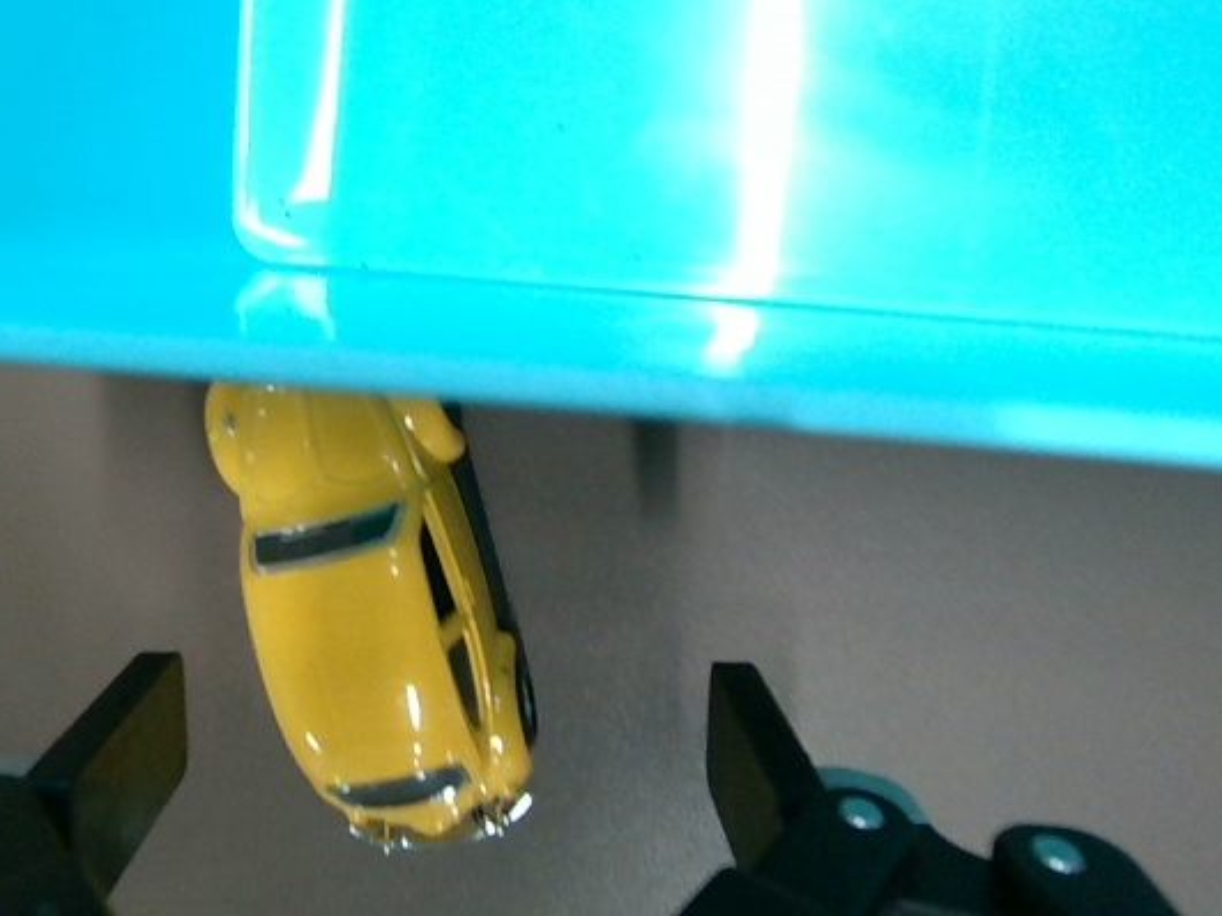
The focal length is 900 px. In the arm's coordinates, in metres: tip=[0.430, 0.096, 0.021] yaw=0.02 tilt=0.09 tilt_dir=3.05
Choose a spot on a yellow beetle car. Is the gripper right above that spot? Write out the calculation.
Yellow beetle car: pixel (387, 640)
Spot straight below the gripper: (449, 707)
Gap right in the image ≈ -0.011 m
Gap up in the image ≈ 0.013 m
Image right, in the arm's axes = (cos(yaw), sin(yaw)) = (cos(0.02), sin(0.02)) = (1.000, 0.020)
Image up, in the arm's axes = (-sin(yaw), cos(yaw)) = (-0.020, 1.000)
Move = gap right · image right + gap up · image up = -0.011 · (1.000, 0.020) + 0.013 · (-0.020, 1.000) = (-0.011, 0.013) m
Goal = tip + move = (0.430, 0.096) + (-0.011, 0.013) = (0.419, 0.109) m
Length of the move = √((-0.011)² + 0.013²) = 0.017 m
Lined up (within 0.02 m)? 0.017 < 0.02, so yes
